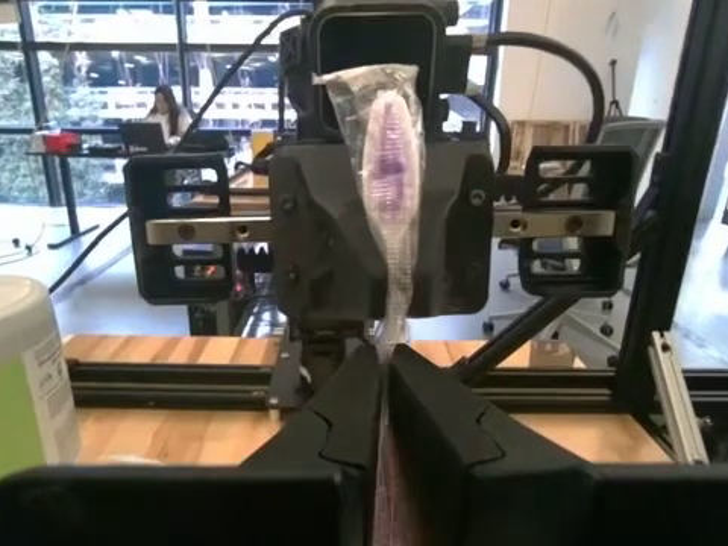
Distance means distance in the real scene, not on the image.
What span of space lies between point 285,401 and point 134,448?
16.4cm

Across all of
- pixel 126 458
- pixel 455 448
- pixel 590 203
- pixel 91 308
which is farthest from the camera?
pixel 91 308

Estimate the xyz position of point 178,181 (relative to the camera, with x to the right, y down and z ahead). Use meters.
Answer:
(-0.070, -0.035, 0.182)

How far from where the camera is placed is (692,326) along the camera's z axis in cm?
271.2

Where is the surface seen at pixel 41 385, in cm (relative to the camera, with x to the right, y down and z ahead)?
(-22.3, 7.8, 32.7)

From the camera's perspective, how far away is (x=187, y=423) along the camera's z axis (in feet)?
1.766

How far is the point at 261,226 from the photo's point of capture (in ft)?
0.580

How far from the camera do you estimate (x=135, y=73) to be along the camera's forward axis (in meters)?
3.919

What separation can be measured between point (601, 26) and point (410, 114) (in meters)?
4.396

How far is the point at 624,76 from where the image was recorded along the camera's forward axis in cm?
381.8

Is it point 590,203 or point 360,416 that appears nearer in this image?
point 360,416

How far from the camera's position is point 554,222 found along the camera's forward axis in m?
0.183

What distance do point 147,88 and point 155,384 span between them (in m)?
4.040

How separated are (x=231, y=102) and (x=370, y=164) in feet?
13.470

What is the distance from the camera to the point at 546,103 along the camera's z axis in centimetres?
390.6

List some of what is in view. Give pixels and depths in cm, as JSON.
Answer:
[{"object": "wrapped toothbrush", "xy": [382, 167], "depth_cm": 11.1}]

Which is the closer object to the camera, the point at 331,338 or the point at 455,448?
the point at 455,448

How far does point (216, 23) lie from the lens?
3.806 m
